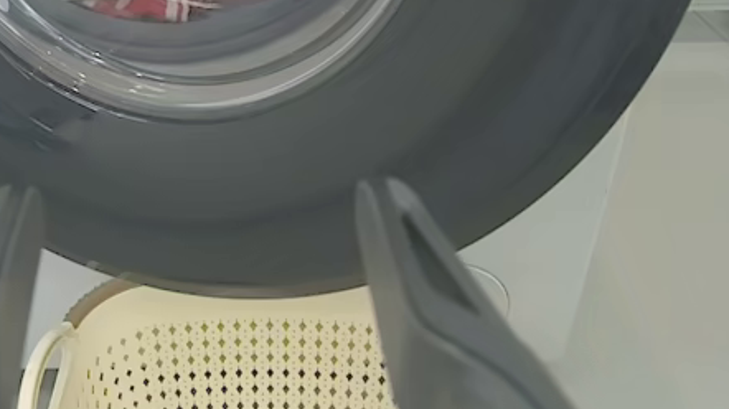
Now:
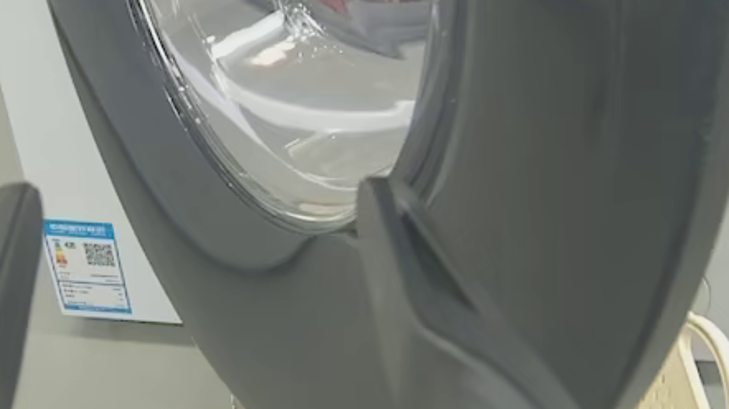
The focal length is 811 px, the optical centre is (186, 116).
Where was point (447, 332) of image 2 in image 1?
on the gripper
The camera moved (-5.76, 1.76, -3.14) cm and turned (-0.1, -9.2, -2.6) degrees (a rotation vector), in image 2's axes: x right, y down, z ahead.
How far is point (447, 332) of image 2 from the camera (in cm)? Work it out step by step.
Same point in image 1: it moves with the camera, so can't triangulate
Depth by eye ≈ 8.1 cm
